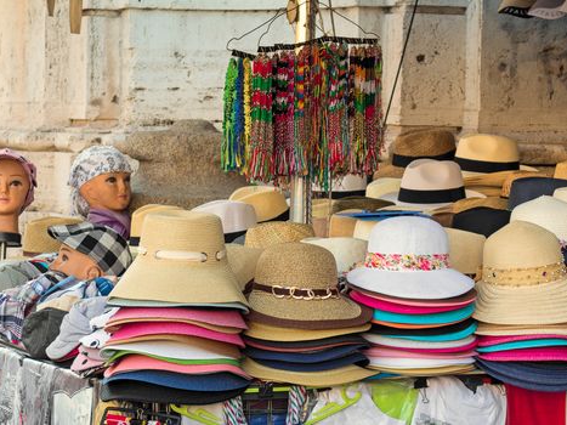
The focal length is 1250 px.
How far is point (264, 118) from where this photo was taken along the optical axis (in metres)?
4.63

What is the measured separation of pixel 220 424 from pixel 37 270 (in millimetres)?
1506

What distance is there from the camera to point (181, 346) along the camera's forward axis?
3281mm

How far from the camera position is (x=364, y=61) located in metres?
4.73

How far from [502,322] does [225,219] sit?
1732 millimetres

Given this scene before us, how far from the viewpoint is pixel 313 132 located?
185 inches

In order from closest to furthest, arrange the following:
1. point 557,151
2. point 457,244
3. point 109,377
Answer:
point 109,377 < point 457,244 < point 557,151

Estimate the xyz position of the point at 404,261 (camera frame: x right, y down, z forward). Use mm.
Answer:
(342, 138, 3517)

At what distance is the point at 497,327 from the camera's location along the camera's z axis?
11.5 ft

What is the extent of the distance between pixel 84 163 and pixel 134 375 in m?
2.82

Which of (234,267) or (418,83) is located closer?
(234,267)

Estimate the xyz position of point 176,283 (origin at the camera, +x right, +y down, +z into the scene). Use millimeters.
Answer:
(-284, 189, 3318)

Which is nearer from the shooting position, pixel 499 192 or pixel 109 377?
pixel 109 377

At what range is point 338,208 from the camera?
18.6 feet

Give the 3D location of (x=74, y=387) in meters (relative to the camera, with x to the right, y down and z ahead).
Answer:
(-0.59, 0.49, 3.51)

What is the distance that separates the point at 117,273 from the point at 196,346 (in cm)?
93

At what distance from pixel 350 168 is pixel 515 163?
1792 mm

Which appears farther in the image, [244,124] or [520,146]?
[520,146]

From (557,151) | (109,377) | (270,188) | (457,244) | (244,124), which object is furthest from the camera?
(557,151)

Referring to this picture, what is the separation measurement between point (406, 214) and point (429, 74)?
2923mm

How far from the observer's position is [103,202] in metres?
5.90

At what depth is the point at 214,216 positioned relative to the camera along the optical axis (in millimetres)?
3504

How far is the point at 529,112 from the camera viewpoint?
24.6 feet
